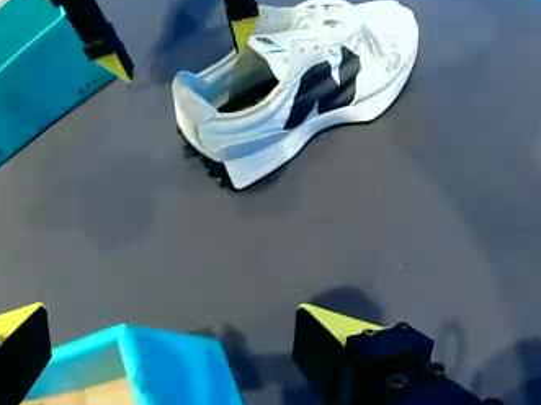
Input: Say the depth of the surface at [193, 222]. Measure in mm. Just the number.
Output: 345
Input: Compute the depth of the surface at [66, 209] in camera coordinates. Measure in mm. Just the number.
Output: 390
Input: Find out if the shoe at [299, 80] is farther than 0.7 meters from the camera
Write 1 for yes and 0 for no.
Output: 0
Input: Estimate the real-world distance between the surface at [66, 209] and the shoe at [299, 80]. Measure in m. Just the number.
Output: 0.329
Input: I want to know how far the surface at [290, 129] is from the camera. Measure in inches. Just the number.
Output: 12.6
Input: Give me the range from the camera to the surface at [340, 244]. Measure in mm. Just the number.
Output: 305
